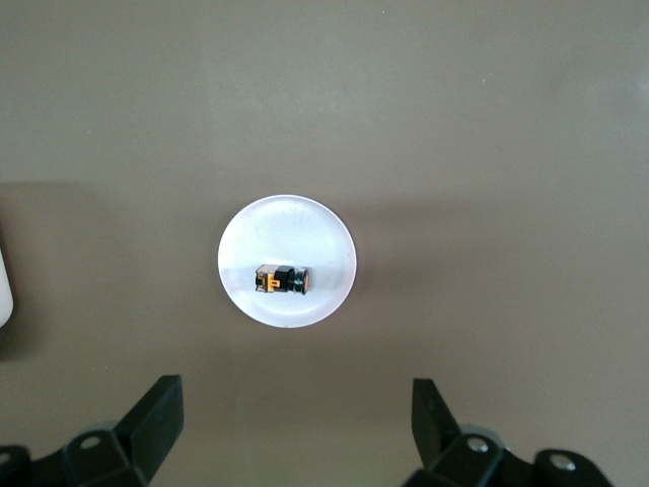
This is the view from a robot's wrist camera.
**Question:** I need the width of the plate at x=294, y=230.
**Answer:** ~18.6 cm

